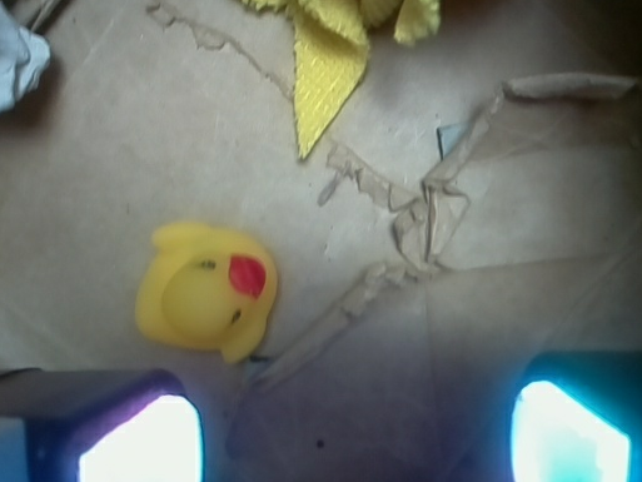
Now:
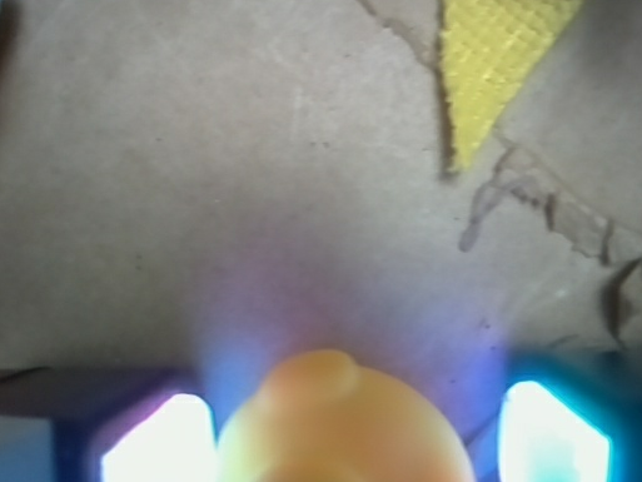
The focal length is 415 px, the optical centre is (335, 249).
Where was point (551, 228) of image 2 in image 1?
[360, 190]
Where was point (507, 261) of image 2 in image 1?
[335, 208]
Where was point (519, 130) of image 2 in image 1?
[340, 135]
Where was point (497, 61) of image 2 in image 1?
[324, 97]
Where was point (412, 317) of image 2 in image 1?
[282, 239]
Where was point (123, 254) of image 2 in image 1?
[119, 203]
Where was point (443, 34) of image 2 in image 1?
[296, 81]
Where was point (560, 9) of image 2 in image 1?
[355, 69]
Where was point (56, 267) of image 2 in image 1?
[80, 210]
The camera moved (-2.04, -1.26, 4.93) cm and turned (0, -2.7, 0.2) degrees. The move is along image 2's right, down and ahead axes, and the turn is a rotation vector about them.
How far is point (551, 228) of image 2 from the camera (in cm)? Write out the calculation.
Same point in image 1: (360, 190)
Lens distortion: small
Corrected for the turn = (360, 190) rotated by (0, 2.7, -0.2) degrees = (379, 190)
Shift in x = 379 - 551 = -172 px
Pixels from centre = 379 - 335 = 44 px
Depth = (focal length * move right - pixels from centre * move ahead) / shift = (415 * (-2.04) - 44 * 4.93) / (-172) = (-846.6 - 216.92) / (-172) = -1063.52 / (-172) = 6.2 cm
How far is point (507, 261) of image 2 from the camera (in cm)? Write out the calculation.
Same point in image 1: (335, 208)
Lens distortion: small
Corrected for the turn = (335, 208) rotated by (0, 2.7, -0.2) degrees = (354, 208)
Shift in x = 354 - 507 = -153 px
Pixels from centre = 354 - 335 = 19 px
Depth = (focal length * move right - pixels from centre * move ahead) / shift = (415 * (-2.04) - 19 * 4.93) / (-153) = (-846.6 - 93.67) / (-153) = -940.27 / (-153) = 6.1 cm
